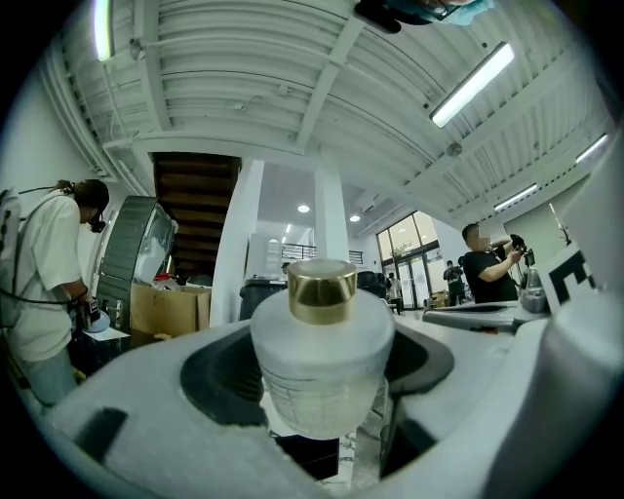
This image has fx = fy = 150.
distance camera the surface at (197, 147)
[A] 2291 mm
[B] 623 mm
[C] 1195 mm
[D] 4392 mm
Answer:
[C] 1195 mm
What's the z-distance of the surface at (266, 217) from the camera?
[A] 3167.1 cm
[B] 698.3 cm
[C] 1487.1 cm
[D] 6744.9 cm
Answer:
[B] 698.3 cm
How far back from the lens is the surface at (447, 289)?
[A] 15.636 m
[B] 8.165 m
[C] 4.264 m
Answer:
[C] 4.264 m
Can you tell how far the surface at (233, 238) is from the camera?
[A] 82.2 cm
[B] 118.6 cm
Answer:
[B] 118.6 cm
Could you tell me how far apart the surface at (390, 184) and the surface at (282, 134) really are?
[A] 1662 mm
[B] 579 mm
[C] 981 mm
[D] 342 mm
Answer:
[A] 1662 mm
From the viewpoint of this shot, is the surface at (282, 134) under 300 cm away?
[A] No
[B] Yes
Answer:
[B] Yes
